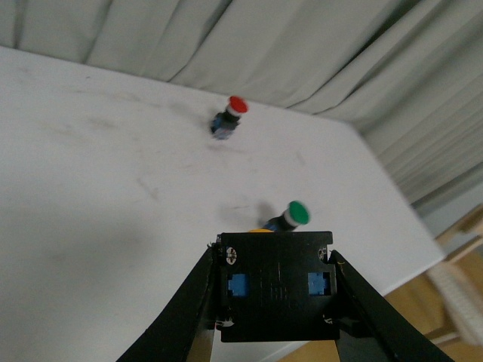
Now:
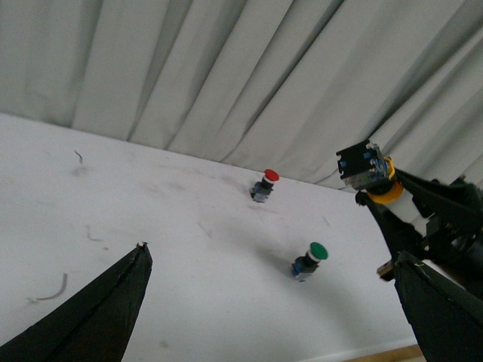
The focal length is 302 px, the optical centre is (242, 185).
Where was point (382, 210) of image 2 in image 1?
moved
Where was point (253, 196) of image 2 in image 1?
[214, 131]
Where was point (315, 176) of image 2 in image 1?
[290, 99]
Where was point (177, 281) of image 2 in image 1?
[107, 279]
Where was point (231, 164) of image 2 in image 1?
[183, 85]
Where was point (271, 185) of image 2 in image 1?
[237, 118]
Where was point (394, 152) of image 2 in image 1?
[384, 72]
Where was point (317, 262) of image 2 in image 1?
[294, 226]
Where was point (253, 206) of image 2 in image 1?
[213, 145]
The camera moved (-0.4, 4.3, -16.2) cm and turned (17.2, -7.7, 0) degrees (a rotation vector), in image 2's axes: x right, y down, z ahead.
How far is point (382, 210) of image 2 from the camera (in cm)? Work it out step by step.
In image 1: it moved, so can't triangulate
Estimated depth ~ 31.9 cm
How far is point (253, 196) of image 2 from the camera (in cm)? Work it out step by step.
In image 1: (214, 131)
Lens distortion: small
With the camera's turn undone = (214, 131) rotated by (-17.2, 7.7, 0) degrees = (255, 223)
Parallax in y = 223 - 196 = 27 px
Pixels from centre = 223 - 185 = 38 px
Depth = (focal length * move down - pixels from centre * move ahead) / parallax = (302 * 4.3 - 38 * (-16.2)) / 27 = (1298.6 - (-615.6)) / 27 = 1914.2 / 27 = 70.9 cm
